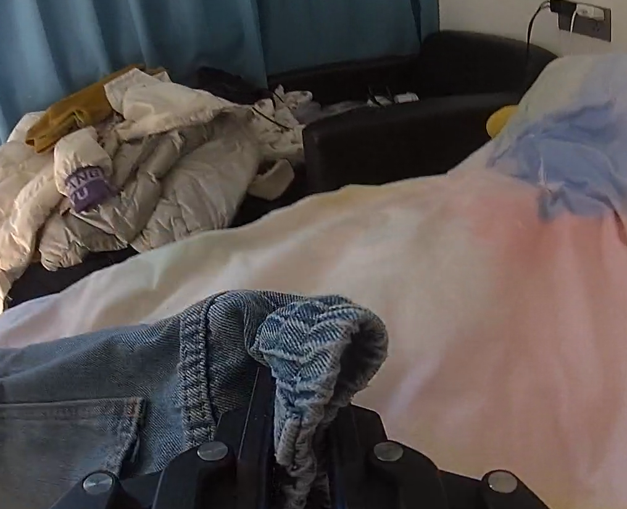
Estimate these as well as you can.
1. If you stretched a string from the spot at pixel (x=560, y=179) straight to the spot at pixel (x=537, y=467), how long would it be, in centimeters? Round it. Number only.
31
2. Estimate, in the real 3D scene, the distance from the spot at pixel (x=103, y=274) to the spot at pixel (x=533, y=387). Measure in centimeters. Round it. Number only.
37
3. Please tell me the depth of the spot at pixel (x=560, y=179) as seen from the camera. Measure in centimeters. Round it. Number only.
35
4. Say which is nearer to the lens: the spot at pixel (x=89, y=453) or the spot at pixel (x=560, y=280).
spot at pixel (x=89, y=453)
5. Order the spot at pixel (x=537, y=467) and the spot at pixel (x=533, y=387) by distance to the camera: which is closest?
spot at pixel (x=537, y=467)
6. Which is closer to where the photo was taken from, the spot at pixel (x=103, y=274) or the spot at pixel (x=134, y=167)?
spot at pixel (x=103, y=274)
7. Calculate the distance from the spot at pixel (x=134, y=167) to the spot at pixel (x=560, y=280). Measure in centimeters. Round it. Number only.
75
